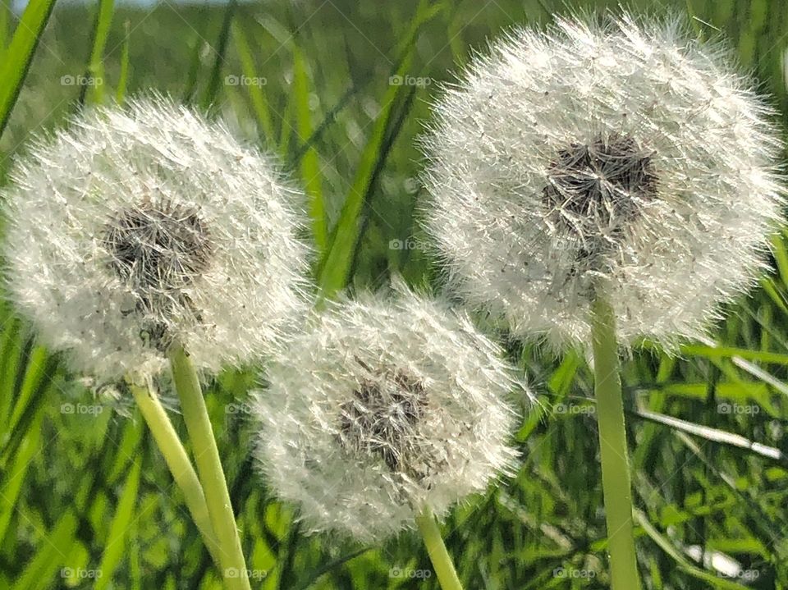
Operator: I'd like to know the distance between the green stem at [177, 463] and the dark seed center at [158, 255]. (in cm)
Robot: 3.5 centimetres
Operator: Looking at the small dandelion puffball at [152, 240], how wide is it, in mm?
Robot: 46 millimetres
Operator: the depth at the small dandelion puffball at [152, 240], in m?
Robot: 0.192 metres
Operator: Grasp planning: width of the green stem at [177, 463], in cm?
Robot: 0.3 centimetres
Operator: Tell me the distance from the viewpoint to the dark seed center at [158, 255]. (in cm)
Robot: 19.2 centimetres
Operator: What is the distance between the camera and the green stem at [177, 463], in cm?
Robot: 20.6 centimetres
